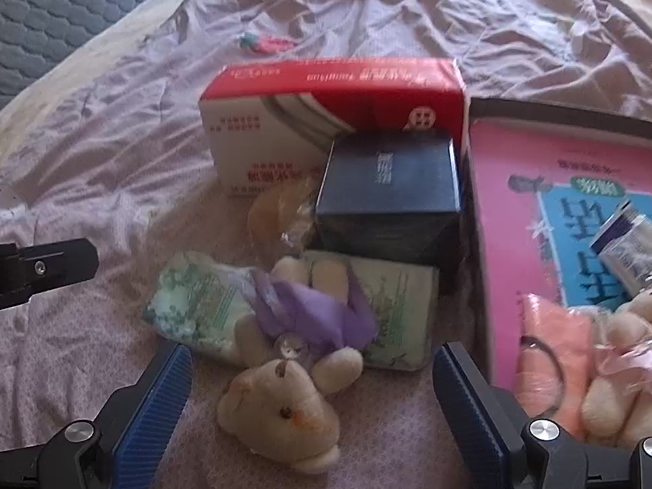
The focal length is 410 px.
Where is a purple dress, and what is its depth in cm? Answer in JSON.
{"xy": [330, 324], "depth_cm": 18.0}
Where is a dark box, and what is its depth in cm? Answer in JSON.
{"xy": [390, 190], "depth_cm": 20.8}
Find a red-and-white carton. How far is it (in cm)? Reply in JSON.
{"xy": [330, 117], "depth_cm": 25.0}
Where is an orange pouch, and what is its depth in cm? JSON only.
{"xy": [550, 350], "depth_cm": 15.6}
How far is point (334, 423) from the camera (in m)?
0.171
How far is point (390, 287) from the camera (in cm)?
20.8
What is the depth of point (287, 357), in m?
0.185
